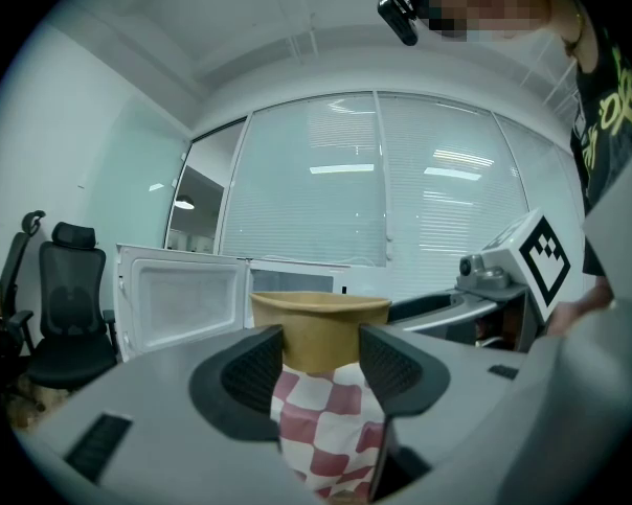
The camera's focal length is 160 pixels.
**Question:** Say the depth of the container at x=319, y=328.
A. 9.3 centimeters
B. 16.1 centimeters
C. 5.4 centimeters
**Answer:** A

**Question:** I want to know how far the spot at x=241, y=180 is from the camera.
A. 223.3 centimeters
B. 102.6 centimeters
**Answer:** B

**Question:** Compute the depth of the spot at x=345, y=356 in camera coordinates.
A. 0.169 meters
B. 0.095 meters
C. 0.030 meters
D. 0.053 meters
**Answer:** B

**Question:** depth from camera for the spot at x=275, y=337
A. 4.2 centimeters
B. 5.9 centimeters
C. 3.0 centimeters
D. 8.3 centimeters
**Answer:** D

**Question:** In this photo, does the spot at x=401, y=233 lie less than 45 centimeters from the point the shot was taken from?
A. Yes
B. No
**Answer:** B

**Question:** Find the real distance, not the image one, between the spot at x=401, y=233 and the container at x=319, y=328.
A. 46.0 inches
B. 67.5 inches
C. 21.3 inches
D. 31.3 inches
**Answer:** D

